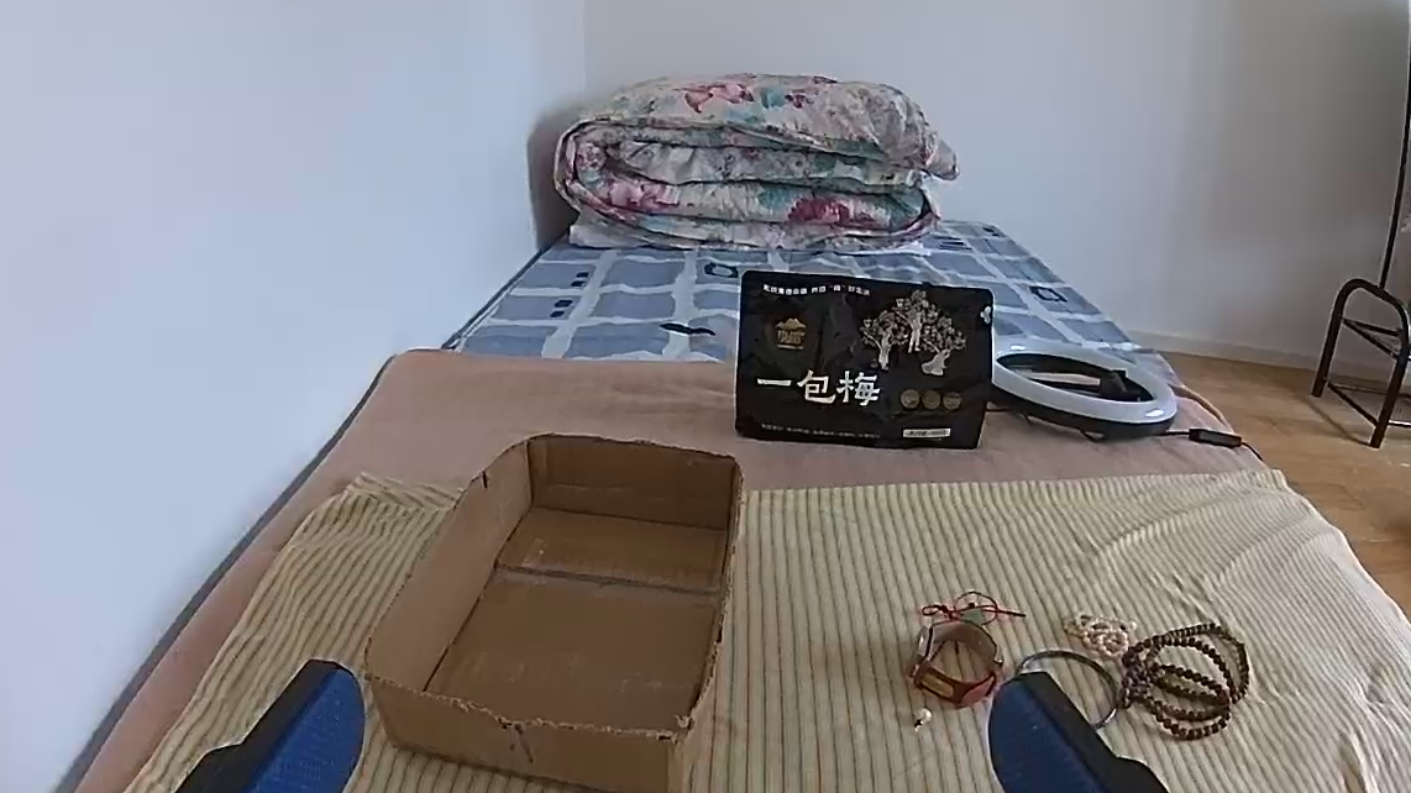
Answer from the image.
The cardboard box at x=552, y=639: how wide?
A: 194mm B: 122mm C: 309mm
A
